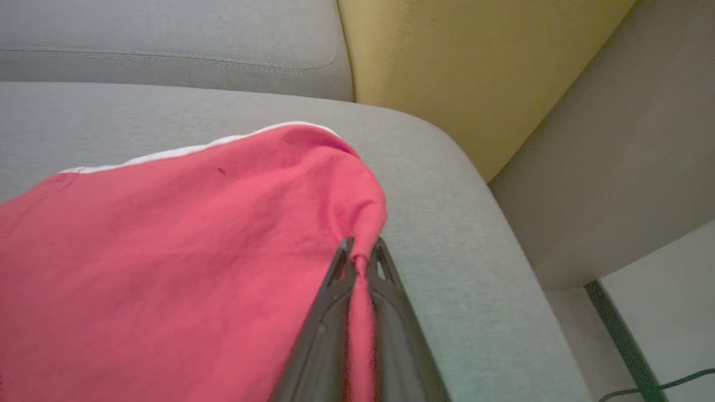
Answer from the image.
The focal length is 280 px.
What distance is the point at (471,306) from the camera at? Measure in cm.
Seen from the camera, the point at (471,306) lies at a depth of 17.5 centimetres.
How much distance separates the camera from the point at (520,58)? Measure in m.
The distance between the lens and the point at (520,58) is 0.339 metres.
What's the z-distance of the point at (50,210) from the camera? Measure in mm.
The camera is separated from the point at (50,210) by 148 millimetres.
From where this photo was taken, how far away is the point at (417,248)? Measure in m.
The point at (417,248) lies at roughly 0.192 metres from the camera.
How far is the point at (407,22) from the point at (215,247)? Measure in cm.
Measured in 3D, the distance from the point at (407,22) to the point at (215,247) is 33.5 centimetres.
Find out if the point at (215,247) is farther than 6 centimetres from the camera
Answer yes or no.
yes
